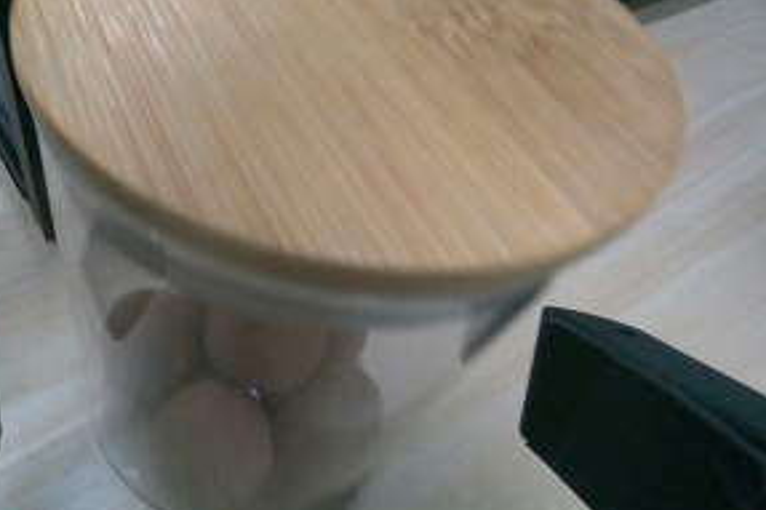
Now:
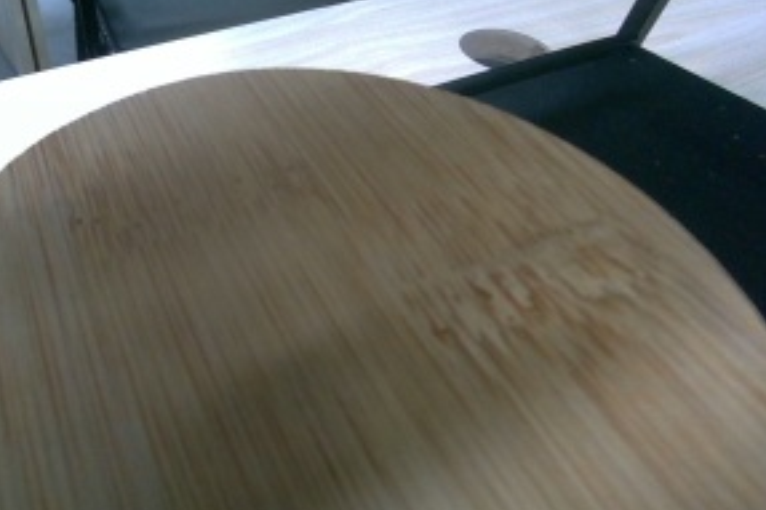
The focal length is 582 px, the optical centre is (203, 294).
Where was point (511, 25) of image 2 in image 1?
out of view
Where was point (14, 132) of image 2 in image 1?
out of view
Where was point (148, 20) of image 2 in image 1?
out of view
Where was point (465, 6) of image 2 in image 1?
out of view
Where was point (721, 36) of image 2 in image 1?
out of view
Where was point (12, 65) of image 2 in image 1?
out of view
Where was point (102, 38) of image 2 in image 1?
out of view
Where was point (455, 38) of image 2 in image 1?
out of view
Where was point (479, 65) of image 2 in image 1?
out of view
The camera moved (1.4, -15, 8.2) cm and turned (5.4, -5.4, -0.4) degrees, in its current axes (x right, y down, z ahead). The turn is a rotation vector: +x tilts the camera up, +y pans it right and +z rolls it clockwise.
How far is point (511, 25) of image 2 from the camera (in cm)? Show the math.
Match in image 1: out of view, so can't triangulate
Depth by eye ≈ 33.0 cm
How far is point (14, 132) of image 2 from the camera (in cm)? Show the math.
Match in image 1: out of view, so can't triangulate
Depth by eye ≈ 25.4 cm
